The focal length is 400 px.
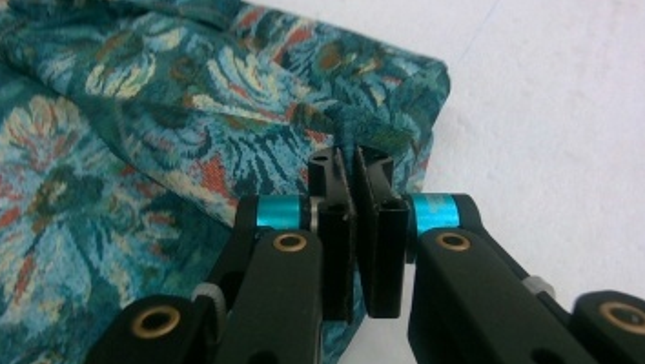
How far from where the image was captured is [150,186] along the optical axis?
154 mm

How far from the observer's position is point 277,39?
0.19m

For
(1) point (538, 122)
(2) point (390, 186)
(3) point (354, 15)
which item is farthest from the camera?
(3) point (354, 15)

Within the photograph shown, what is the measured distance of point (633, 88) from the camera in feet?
0.65

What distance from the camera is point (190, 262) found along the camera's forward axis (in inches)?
5.13

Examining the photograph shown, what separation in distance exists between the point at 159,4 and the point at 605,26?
9.50 inches

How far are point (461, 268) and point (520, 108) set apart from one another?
0.15 meters

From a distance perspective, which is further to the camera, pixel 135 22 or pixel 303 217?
pixel 135 22

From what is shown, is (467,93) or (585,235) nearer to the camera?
(585,235)

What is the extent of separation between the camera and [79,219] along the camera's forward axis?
0.14m

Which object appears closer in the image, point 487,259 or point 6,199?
point 487,259

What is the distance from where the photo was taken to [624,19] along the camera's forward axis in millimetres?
232

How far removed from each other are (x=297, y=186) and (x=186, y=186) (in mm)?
40

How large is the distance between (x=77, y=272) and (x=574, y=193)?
7.42 inches

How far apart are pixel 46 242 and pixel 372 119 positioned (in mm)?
128

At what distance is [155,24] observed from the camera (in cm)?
18.5

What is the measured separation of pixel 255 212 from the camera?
0.286 feet

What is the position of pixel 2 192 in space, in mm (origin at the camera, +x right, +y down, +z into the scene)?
(-125, 4, 149)

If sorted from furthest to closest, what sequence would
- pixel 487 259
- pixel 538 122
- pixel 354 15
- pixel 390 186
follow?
pixel 354 15, pixel 538 122, pixel 390 186, pixel 487 259

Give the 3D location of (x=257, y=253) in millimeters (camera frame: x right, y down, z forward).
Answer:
(-11, 13, 69)

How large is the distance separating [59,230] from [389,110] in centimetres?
13.2

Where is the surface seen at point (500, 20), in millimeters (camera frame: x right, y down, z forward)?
(101, -92, 228)

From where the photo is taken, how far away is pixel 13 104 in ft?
0.58
